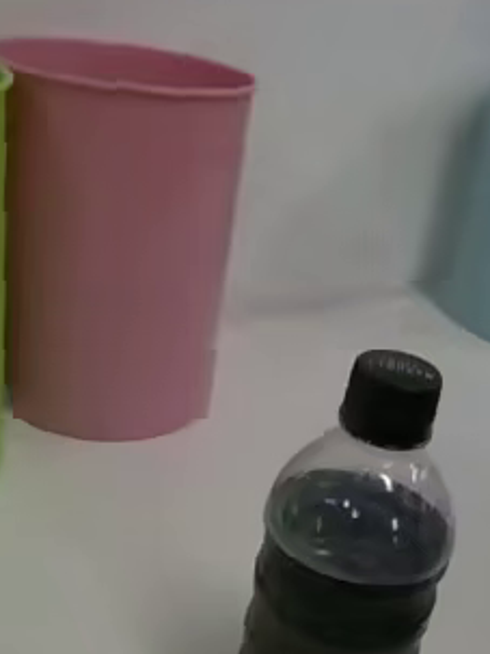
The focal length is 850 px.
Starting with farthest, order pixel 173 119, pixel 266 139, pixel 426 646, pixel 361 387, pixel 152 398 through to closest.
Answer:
pixel 266 139 → pixel 152 398 → pixel 173 119 → pixel 426 646 → pixel 361 387

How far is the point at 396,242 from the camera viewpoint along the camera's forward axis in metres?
0.82

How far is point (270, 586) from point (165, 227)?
25.8 cm

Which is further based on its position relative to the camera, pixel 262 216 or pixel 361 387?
pixel 262 216

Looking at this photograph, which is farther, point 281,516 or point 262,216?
point 262,216

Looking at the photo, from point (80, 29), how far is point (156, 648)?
0.41 meters

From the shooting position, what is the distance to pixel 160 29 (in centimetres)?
61.7

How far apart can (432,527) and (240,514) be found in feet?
0.74

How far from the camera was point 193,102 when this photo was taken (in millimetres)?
468

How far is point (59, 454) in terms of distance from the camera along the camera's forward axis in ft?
1.74

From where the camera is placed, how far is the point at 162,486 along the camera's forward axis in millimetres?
510

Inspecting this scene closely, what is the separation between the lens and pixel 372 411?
0.27 metres

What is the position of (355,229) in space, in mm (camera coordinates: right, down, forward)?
(101, -87, 785)

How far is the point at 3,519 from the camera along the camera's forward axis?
0.46 metres

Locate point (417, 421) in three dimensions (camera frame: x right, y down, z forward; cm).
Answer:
(5.6, 3.1, 27.0)

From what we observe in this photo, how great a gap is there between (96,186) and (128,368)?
11.4cm

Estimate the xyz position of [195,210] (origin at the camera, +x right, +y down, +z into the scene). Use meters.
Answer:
(-0.028, -0.066, 0.504)

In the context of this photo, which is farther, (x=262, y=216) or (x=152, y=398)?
(x=262, y=216)

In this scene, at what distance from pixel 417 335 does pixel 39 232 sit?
389 mm

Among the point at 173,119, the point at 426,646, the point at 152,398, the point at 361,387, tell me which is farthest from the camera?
the point at 152,398

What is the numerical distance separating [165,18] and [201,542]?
14.42 inches

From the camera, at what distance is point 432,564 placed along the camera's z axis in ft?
0.92

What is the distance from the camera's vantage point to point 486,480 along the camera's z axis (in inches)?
22.26
